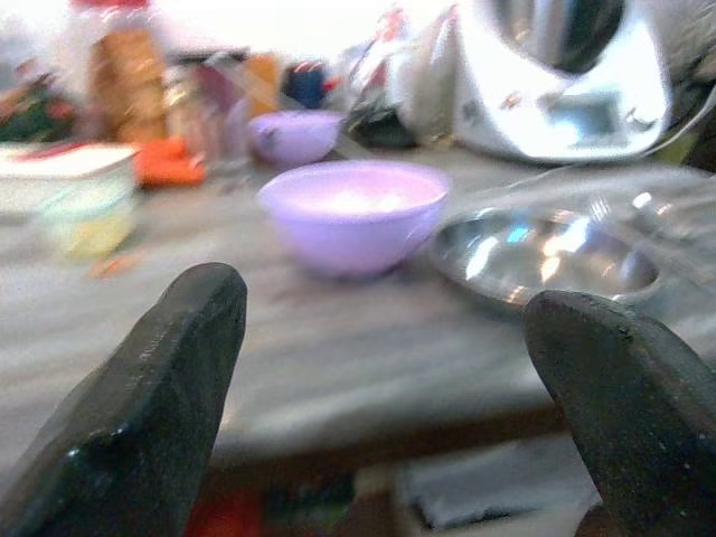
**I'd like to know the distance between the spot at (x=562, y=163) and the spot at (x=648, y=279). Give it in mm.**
roughly 395 mm

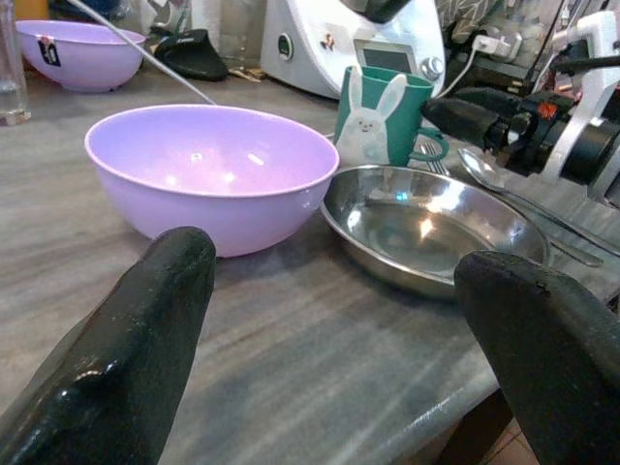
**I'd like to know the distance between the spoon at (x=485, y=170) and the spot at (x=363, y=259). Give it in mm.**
roughly 264 mm

